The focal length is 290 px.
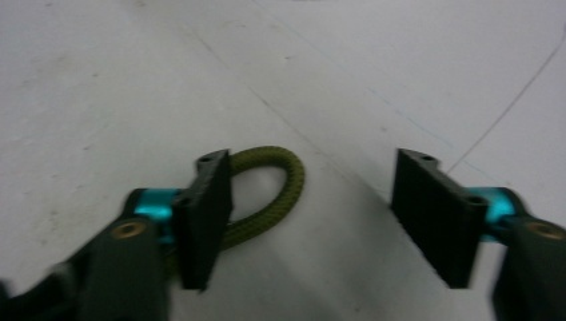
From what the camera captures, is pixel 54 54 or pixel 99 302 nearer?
pixel 99 302

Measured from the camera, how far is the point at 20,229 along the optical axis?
3.99 inches

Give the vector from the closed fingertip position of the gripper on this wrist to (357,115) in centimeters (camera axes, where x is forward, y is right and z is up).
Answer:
(0.5, 2.1, 2.4)

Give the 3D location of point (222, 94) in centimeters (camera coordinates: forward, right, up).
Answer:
(12.2, -2.5, 2.8)

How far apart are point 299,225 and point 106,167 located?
0.076m

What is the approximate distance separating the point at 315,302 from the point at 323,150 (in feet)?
0.174

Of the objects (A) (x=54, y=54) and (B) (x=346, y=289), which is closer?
(B) (x=346, y=289)

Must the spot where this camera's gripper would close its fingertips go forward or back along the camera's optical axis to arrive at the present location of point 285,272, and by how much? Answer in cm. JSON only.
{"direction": "back", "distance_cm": 1.7}

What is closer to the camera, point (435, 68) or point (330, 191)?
point (330, 191)

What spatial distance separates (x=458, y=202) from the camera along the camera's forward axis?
6.2 centimetres

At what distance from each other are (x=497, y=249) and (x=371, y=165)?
0.153ft

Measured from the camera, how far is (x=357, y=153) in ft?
0.364

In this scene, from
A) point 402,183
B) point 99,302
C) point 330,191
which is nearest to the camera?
point 99,302

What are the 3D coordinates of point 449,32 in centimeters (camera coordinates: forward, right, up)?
(13.4, 7.7, 5.9)

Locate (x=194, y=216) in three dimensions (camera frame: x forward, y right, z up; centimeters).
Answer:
(6.2, -1.9, -1.2)

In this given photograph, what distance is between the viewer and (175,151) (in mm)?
112

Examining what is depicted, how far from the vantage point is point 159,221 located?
0.219 feet

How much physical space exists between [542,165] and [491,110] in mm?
27

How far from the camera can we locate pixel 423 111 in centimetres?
11.8

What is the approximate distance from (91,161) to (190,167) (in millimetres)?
39

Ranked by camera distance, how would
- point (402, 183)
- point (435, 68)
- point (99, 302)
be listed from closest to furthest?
1. point (99, 302)
2. point (402, 183)
3. point (435, 68)

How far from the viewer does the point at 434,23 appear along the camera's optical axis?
13.6 cm

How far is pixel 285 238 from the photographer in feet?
0.325

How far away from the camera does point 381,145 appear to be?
0.112m

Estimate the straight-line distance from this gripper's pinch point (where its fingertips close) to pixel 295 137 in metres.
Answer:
0.016

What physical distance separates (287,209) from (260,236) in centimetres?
1.3

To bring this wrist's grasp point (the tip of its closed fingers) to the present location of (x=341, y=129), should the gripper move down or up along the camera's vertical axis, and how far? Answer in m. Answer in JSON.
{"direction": "up", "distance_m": 0.019}
